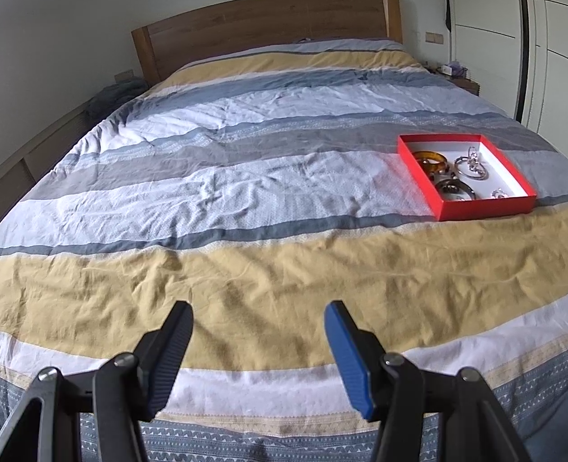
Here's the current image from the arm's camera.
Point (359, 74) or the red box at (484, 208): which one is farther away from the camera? Point (359, 74).
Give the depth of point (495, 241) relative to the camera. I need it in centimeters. 29.6 cm.
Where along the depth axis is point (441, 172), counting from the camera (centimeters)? 42.6 cm.
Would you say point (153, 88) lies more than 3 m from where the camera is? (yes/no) No.
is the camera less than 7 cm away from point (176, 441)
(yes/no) No.
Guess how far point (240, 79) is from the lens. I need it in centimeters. 117.8 cm.
